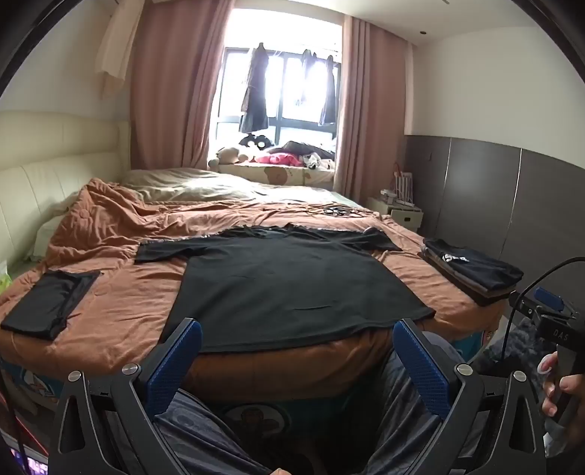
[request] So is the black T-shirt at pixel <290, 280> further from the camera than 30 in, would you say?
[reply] no
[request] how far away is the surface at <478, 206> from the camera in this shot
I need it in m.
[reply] It's 1.251 m away.
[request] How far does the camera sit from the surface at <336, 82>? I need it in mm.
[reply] Maybe 2016 mm.
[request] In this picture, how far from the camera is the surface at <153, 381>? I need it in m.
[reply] Approximately 0.062 m.
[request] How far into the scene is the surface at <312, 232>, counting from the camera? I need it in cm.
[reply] 89.0 cm.
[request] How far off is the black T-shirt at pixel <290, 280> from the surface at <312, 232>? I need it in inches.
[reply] Best guess: 14.5 in.
